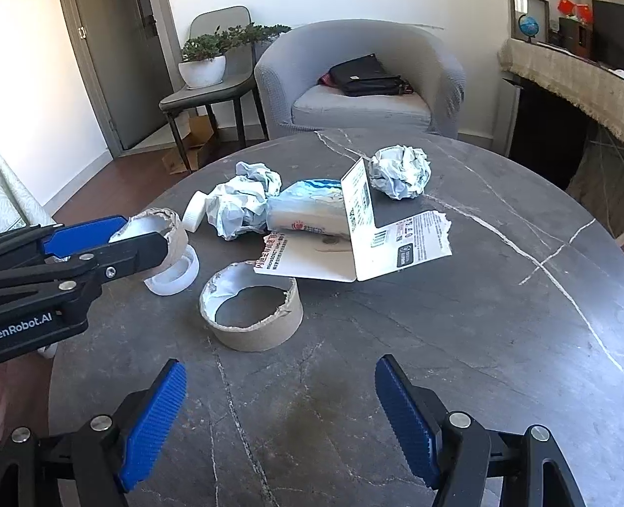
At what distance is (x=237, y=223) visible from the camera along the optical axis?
0.199 meters

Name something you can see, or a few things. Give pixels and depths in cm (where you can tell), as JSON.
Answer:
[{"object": "table", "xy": [455, 366], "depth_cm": 13.2}, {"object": "white lid", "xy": [173, 274]}]

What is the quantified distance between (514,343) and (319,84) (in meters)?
1.327

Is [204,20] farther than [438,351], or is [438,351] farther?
[204,20]

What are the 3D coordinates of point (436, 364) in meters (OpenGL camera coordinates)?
(0.062, -0.053, -0.134)

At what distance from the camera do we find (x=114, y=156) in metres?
1.931

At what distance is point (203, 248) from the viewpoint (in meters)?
0.208

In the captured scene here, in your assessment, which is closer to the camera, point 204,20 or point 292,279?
point 292,279

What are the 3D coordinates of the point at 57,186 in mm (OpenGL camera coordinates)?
(-1661, 497, -1469)

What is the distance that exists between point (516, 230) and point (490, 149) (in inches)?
61.55

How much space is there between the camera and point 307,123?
988mm

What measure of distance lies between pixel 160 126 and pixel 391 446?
111.91 inches

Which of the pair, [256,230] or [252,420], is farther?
[256,230]

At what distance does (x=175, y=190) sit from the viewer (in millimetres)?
278

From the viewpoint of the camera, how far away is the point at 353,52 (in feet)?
3.854

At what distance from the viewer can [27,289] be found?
0.072 m

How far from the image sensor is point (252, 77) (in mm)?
1231

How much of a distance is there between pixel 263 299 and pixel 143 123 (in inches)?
103.04
